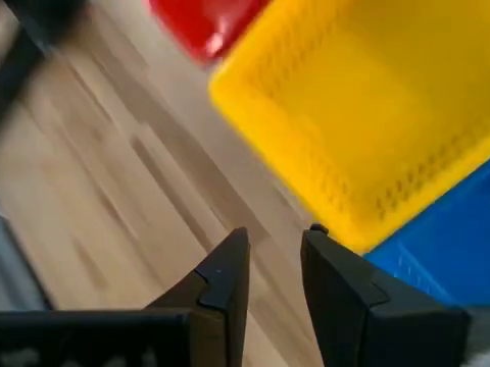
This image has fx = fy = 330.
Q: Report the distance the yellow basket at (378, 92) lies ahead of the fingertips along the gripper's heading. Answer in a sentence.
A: Only counting the approach direction, the yellow basket at (378, 92) is forward of the fingertip plane by 107 mm.
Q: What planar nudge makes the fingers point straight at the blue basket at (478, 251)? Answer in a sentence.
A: In its own frame, the gripper should go toward the blue basket at (478, 251) by 120 mm right and 43 mm down.
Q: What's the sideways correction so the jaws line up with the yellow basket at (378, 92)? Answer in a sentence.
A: Centering the tool tip on the yellow basket at (378, 92) calls for a sideways translation of 69 mm right.
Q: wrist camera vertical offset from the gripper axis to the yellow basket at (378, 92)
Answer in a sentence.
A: The up/down offset of the yellow basket at (378, 92) from the tool axis, in the tool frame, is 39 mm up.
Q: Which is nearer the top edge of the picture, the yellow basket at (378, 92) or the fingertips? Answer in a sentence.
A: The yellow basket at (378, 92) is closer to the top edge than the fingertips.
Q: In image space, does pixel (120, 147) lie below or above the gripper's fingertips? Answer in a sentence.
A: Pixel (120, 147) appears above the gripper's fingertips in the photo.
